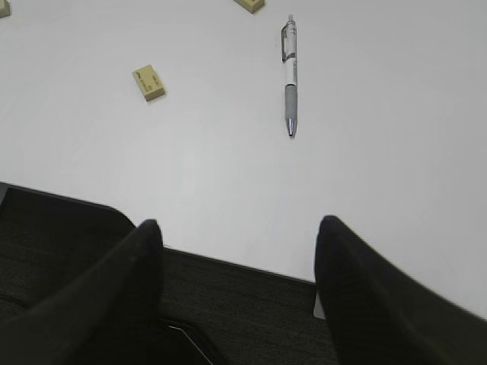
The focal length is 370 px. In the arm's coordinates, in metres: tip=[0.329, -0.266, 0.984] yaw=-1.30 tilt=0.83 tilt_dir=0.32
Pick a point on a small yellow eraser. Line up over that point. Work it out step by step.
Small yellow eraser: at (149, 83)
Spot straight below the gripper: (256, 316)
Offset right in the image ≈ -0.098 m
Offset up in the image ≈ 0.204 m
Image right, in the arm's axes = (cos(yaw), sin(yaw)) = (cos(-1.30), sin(-1.30)) = (0.267, -0.964)
Image up, in the arm's axes = (-sin(yaw), cos(yaw)) = (0.964, 0.267)
Move = offset right × image right + offset up × image up = -0.098 × (0.267, -0.964) + 0.204 × (0.964, 0.267) = (0.170, 0.149) m
Target = tip + move = (0.329, -0.266) + (0.170, 0.149) = (0.499, -0.117) m
Length of the move = √(0.170² + 0.149²) = 0.226 m
Already lined up (within 0.02 m)? 0.226 ≥ 0.02, so no
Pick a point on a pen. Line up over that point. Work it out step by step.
Pen: at (288, 33)
Spot straight below the gripper: (256, 316)
Offset right in the image ≈ 0.045 m
Offset up in the image ≈ 0.264 m
Image right, in the arm's axes = (cos(yaw), sin(yaw)) = (cos(-1.30), sin(-1.30)) = (0.267, -0.964)
Image up, in the arm's axes = (-sin(yaw), cos(yaw)) = (0.964, 0.267)
Move = offset right × image right + offset up × image up = 0.045 × (0.267, -0.964) + 0.264 × (0.964, 0.267) = (0.267, 0.027) m
Target = tip + move = (0.329, -0.266) + (0.267, 0.027) = (0.596, -0.239) m
Length of the move = √(0.267² + 0.027²) = 0.268 m
Already lined up (within 0.02 m)? 0.268 ≥ 0.02, so no
